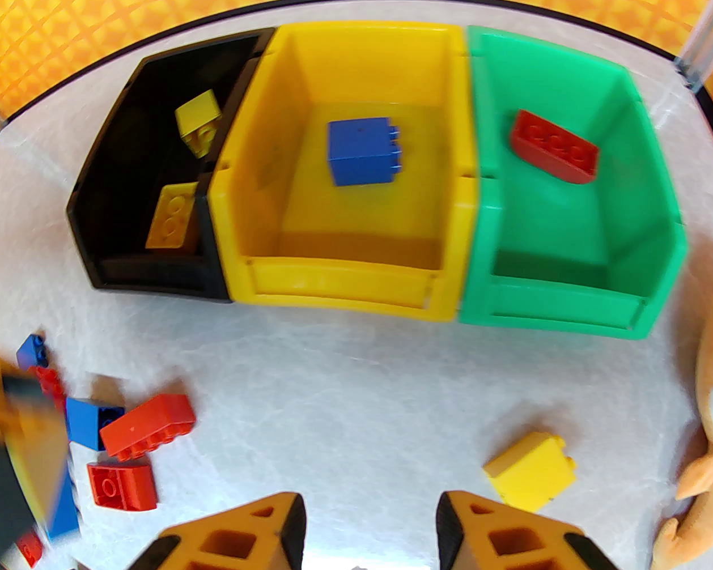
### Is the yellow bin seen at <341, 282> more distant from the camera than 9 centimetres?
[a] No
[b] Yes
[b] Yes

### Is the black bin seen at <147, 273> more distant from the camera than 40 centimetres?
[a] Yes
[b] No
[b] No

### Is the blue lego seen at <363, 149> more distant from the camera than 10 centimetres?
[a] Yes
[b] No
[a] Yes

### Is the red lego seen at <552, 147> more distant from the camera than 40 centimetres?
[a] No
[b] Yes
[a] No

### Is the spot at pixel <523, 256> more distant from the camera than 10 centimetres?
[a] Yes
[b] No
[a] Yes

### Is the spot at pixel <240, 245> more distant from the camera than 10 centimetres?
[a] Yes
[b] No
[a] Yes

